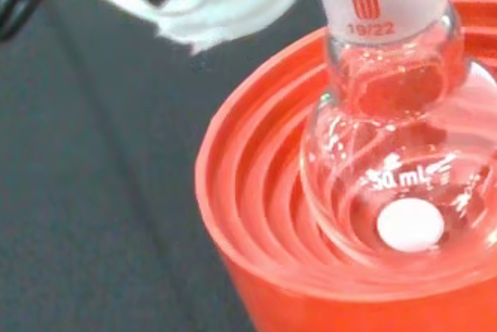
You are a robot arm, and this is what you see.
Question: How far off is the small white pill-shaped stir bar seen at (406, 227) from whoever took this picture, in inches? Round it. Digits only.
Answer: 7

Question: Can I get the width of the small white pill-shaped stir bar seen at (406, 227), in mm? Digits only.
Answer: 13

